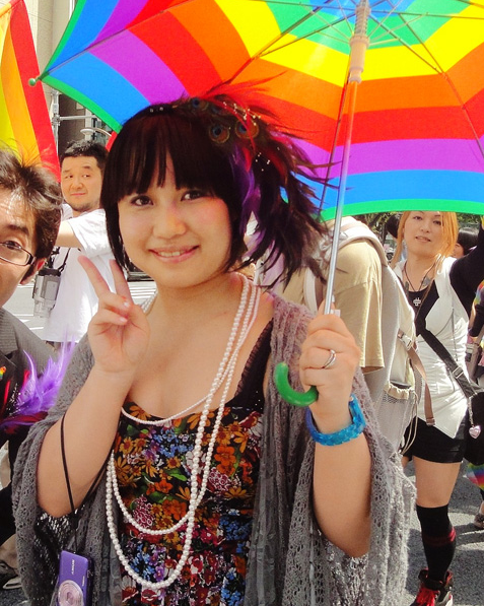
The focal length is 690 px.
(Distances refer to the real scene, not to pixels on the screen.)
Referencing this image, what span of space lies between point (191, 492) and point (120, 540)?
0.21 metres

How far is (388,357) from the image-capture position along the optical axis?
2354 millimetres

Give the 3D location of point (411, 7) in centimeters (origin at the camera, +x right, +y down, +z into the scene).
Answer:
(38, -66, 156)

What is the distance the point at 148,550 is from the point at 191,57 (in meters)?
1.19

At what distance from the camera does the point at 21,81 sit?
10.2 ft

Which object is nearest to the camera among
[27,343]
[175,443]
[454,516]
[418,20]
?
[175,443]

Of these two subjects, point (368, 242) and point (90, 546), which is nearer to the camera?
point (90, 546)

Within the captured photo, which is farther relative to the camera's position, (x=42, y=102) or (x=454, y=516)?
(x=454, y=516)

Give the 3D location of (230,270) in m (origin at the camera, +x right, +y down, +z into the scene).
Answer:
(-0.02, -0.07, 1.45)

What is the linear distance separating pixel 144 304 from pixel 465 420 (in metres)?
2.23

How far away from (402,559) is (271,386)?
38 centimetres

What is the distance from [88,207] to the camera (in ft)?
13.0

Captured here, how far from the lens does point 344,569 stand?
51.0 inches

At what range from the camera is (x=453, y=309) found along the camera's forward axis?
346cm

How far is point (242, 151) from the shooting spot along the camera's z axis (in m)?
1.36

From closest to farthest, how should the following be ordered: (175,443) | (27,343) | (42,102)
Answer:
(175,443)
(27,343)
(42,102)

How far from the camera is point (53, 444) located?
137 cm

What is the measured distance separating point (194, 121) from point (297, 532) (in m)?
0.80

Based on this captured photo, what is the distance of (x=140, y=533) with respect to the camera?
1.34 metres

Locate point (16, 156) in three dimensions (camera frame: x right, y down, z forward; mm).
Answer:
(-696, -452, 2094)

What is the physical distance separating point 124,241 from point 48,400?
0.74 m

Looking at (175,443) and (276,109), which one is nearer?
(175,443)

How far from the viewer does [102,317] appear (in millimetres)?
1337
